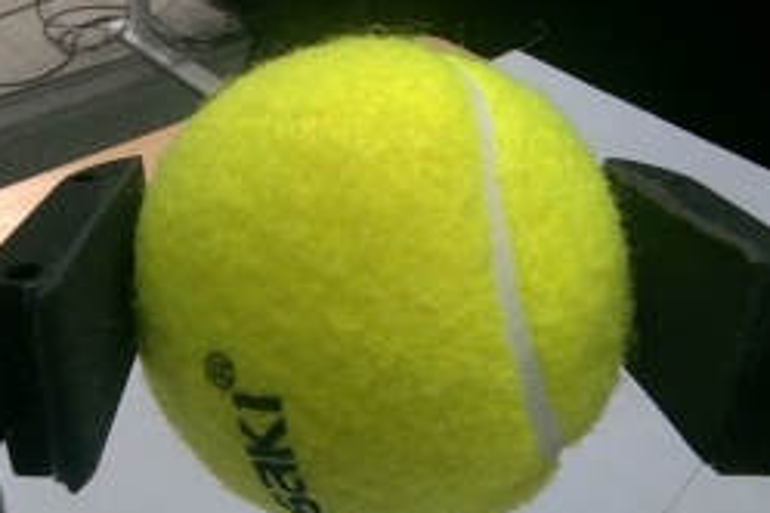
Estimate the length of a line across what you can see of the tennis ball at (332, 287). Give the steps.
Physical size ≈ 6.5 cm
Endpoints: (137, 287), (626, 287)
Size in pixels = 626 - 137 = 489 px
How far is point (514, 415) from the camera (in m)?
0.078
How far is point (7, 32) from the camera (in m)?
2.020
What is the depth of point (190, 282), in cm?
8.3
